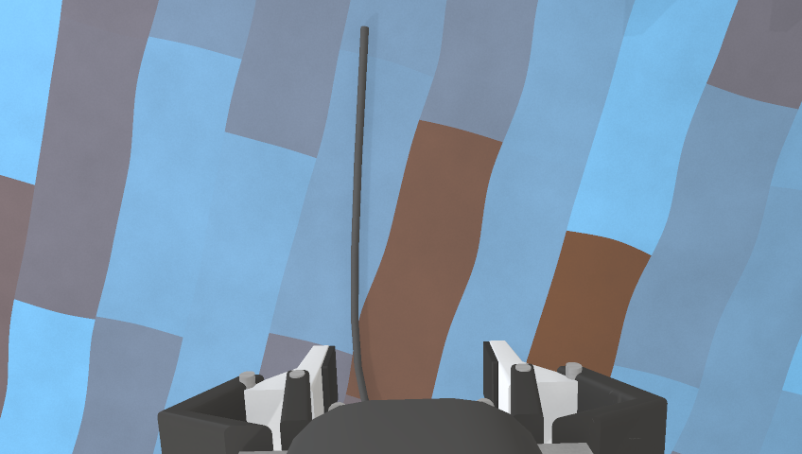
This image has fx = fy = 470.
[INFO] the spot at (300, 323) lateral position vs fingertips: 2.3 in to the left
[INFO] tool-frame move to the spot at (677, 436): 5.9 in to the right; 3.0 in down; 3.1 in forward
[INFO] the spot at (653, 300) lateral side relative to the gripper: right
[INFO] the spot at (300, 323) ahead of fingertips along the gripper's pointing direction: 3.3 in
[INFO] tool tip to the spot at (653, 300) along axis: 3.2 in
